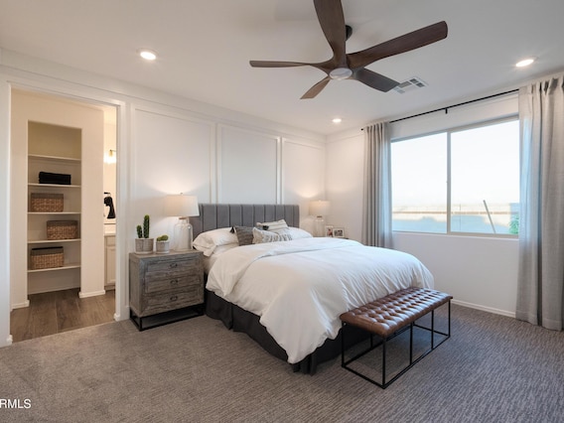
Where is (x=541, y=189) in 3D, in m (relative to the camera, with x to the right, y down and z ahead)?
(2.81, -0.24, 3.10)

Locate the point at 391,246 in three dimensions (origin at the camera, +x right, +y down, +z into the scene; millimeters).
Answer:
(1699, 548, 4401)

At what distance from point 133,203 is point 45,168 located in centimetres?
207

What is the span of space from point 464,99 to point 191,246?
4.04 meters

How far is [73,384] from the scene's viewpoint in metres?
1.99

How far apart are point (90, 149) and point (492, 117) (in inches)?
214

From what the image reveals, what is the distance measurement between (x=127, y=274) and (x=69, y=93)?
6.62 ft

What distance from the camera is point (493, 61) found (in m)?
2.81

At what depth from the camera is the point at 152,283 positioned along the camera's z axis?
295 cm

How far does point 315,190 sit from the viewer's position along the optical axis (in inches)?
212

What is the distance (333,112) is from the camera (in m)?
4.27

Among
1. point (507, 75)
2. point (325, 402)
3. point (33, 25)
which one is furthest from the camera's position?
point (507, 75)

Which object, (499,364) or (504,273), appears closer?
(499,364)

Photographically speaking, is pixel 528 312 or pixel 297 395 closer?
pixel 297 395

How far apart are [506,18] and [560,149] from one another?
1646 millimetres

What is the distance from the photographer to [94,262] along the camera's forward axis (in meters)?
4.08

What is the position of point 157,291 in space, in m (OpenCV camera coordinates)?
(-1.32, 0.85, 2.97)

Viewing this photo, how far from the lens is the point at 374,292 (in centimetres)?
252

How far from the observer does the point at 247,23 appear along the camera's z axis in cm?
223

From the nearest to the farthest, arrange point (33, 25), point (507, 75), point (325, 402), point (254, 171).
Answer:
point (325, 402)
point (33, 25)
point (507, 75)
point (254, 171)

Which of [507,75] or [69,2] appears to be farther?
[507,75]

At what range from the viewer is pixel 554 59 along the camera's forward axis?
278 centimetres

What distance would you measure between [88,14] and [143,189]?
69.5 inches
